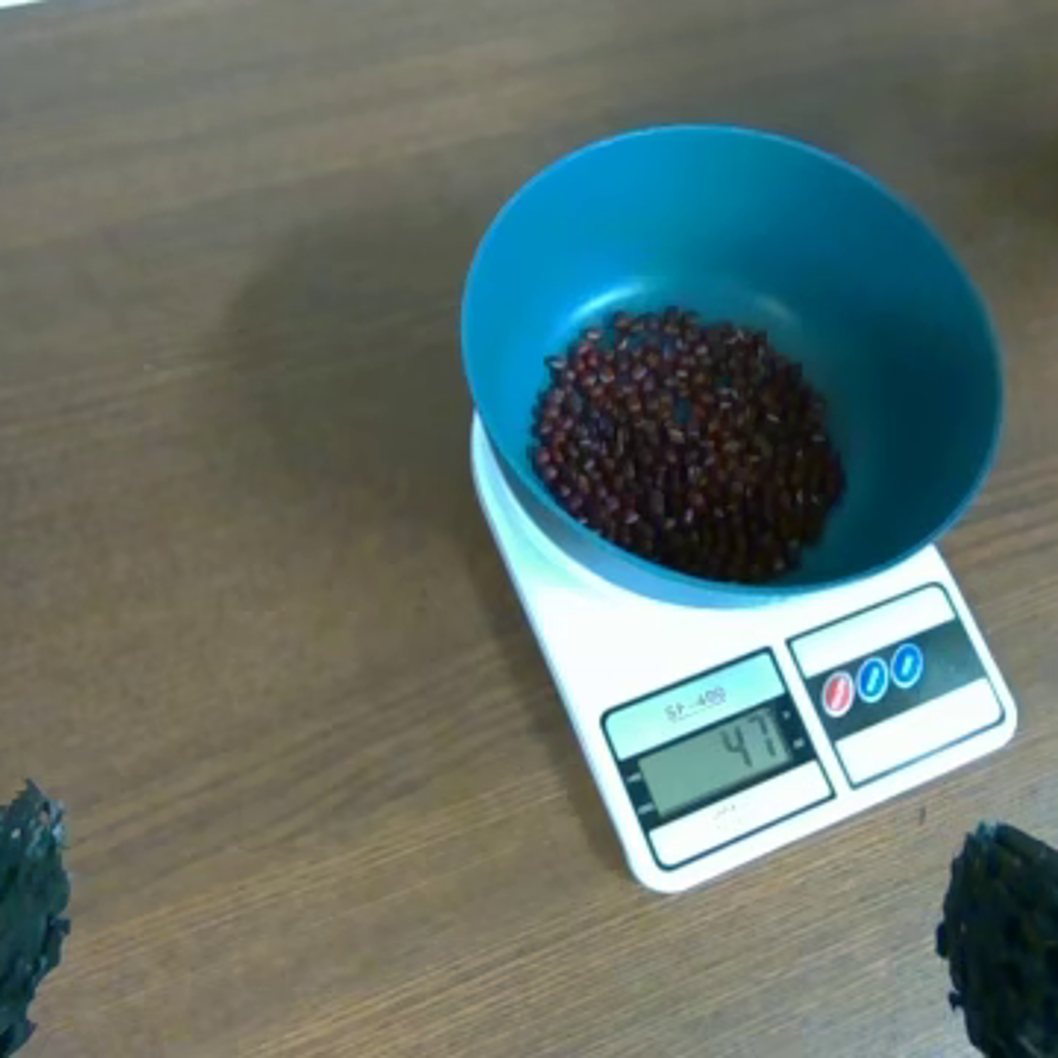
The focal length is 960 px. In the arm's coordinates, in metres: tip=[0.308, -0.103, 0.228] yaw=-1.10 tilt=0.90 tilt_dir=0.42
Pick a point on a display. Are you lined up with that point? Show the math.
Display: pixel (718, 759)
Where the gripper would land if lowered vertically: (468, 947)
Error right in the image: about 0.083 m
Error up in the image: about 0.060 m
Image right, in the arm's axes = (cos(yaw), sin(yaw)) = (cos(-1.10), sin(-1.10)) = (0.454, -0.891)
Image up, in the arm's axes = (-sin(yaw), cos(yaw)) = (0.891, 0.454)
Move = error right * image right + error up * image up = 0.083 * (0.454, -0.891) + 0.060 * (0.891, 0.454) = (0.091, -0.047) m
Target = tip + move = (0.308, -0.103) + (0.091, -0.047) = (0.399, -0.150) m
Length of the move = sqrt(0.091^2 + (-0.047)^2) = 0.102 m
Lined up (within 0.02 m)? 0.102 >= 0.02, so no
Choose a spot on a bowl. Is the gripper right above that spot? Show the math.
Bowl: pixel (712, 218)
Where the gripper would land if lowered vertically: (468, 947)
Error right in the image: about 0.082 m
Error up in the image: about 0.244 m
Image right, in the arm's axes = (cos(yaw), sin(yaw)) = (cos(-1.10), sin(-1.10)) = (0.454, -0.891)
Image up, in the arm's axes = (-sin(yaw), cos(yaw)) = (0.891, 0.454)
Move = error right * image right + error up * image up = 0.082 * (0.454, -0.891) + 0.244 * (0.891, 0.454) = (0.255, 0.038) m
Target = tip + move = (0.308, -0.103) + (0.255, 0.038) = (0.563, -0.065) m
Length of the move = sqrt(0.255^2 + 0.038^2) = 0.258 m
Lined up (within 0.02 m)? 0.258 >= 0.02, so no
